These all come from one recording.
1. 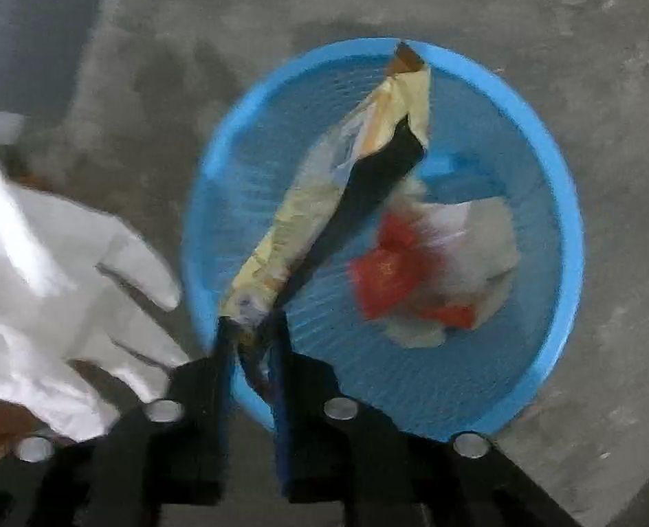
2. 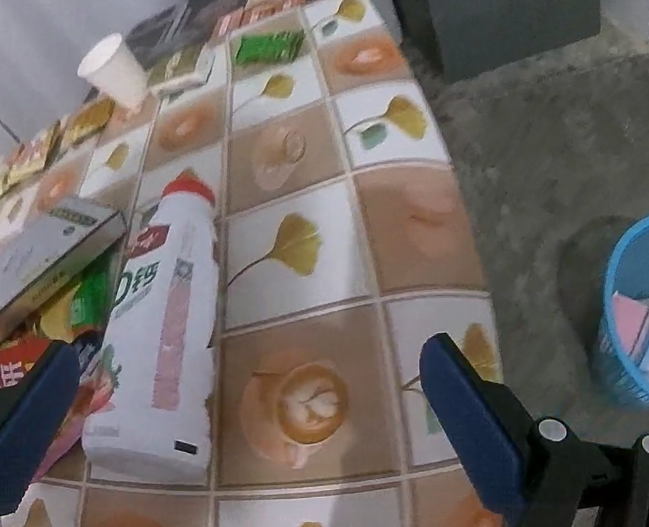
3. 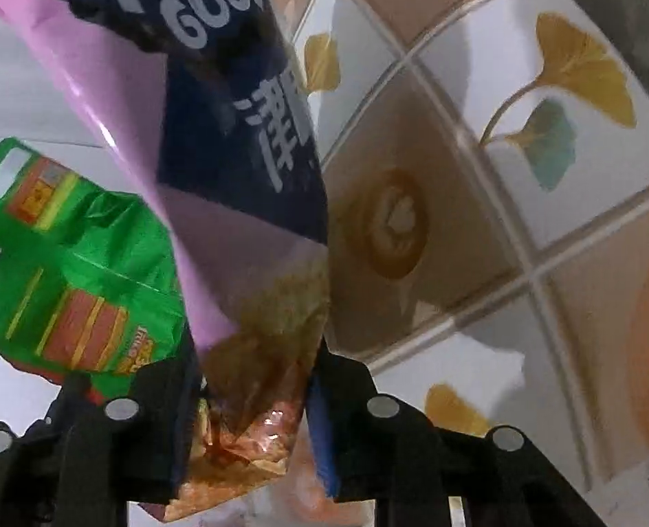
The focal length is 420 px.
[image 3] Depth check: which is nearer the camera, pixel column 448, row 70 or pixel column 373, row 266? pixel column 448, row 70
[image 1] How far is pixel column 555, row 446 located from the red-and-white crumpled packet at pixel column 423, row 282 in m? 0.245 meters
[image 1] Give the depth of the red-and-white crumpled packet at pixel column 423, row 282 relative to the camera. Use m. 0.385 meters
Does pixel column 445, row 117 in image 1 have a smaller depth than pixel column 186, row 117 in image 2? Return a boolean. true
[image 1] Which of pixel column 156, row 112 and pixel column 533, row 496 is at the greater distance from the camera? pixel column 156, row 112
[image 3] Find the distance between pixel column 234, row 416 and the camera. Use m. 0.096 meters
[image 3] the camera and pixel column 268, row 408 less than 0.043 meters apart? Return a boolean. false
